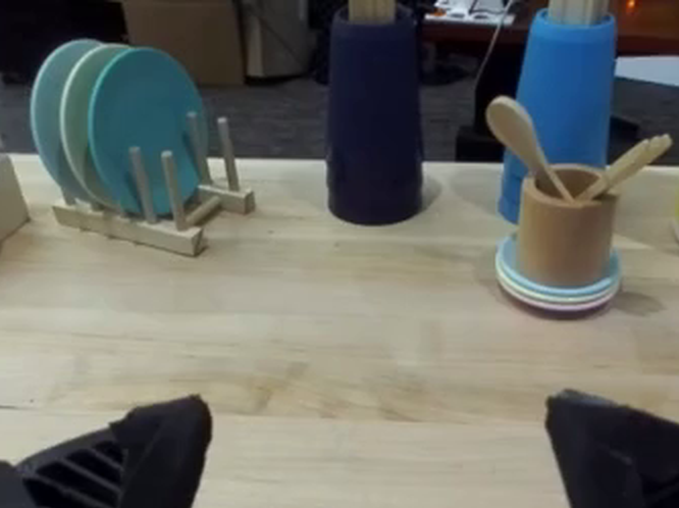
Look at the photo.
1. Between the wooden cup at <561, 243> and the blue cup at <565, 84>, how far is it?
126 mm
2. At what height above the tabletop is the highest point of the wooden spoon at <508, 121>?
118 mm
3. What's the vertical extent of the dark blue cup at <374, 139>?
131 mm
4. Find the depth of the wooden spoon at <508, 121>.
431 mm
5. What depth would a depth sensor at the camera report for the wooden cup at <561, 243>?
442 mm
